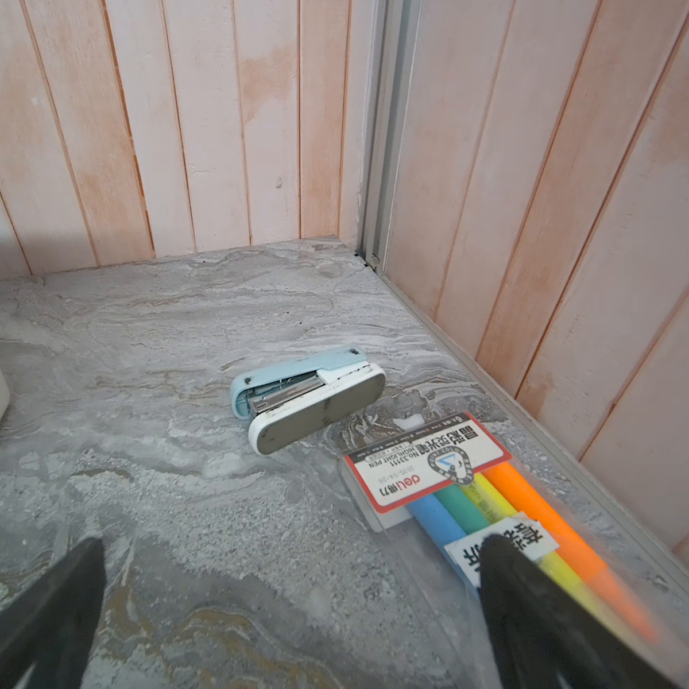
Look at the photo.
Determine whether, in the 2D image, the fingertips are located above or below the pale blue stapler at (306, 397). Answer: below
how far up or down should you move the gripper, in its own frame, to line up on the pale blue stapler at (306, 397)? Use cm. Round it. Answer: 6 centimeters down
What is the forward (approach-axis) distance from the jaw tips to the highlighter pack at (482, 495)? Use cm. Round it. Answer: 9 centimeters
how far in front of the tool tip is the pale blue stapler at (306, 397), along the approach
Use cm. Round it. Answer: 14 centimeters
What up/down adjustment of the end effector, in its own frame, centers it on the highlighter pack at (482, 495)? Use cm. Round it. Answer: 8 centimeters down
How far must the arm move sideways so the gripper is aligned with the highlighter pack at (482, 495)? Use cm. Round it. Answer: 10 centimeters to the right
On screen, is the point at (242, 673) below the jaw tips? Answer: yes
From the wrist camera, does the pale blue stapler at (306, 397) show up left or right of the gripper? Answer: right
